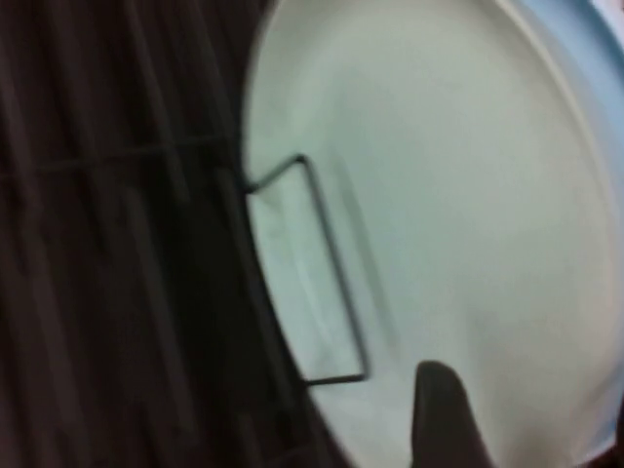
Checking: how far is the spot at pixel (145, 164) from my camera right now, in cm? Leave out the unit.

29.7

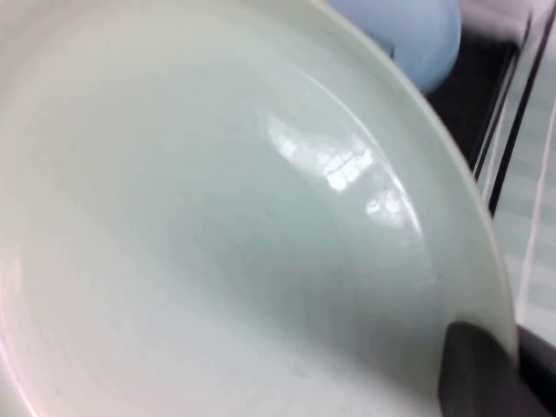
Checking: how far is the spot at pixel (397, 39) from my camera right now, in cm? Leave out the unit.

41.3

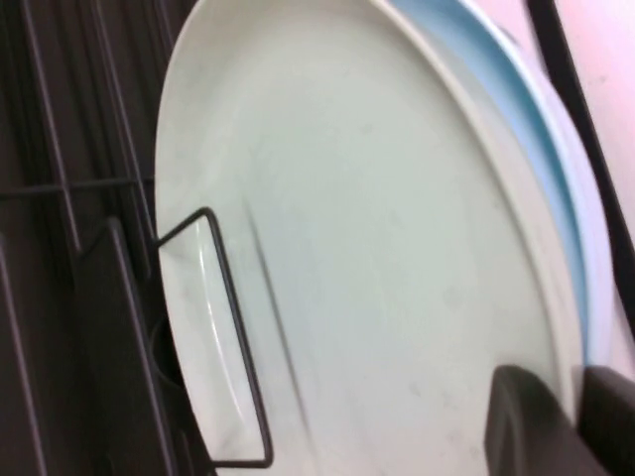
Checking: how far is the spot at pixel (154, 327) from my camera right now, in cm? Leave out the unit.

27.1

